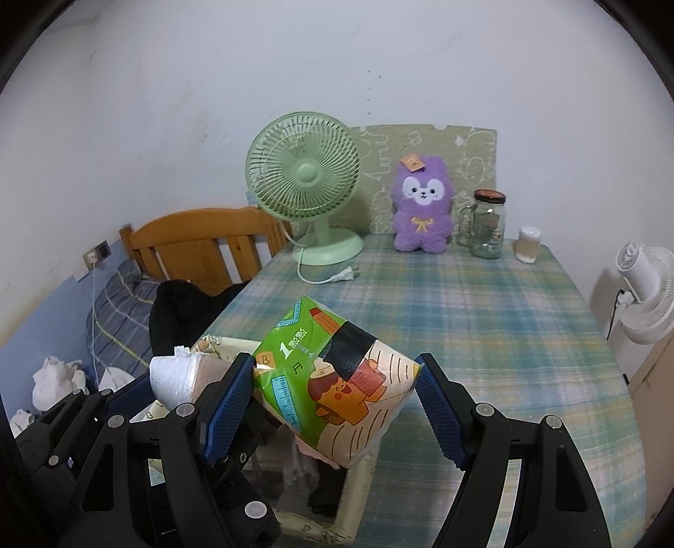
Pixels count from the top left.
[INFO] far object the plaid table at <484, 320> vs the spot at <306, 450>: plaid table at <484, 320>
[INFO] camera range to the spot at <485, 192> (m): 0.449
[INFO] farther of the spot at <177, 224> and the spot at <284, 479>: spot at <177, 224>
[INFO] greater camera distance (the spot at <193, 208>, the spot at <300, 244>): spot at <193, 208>
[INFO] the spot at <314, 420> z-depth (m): 0.094
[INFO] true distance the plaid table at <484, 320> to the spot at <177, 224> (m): 0.986
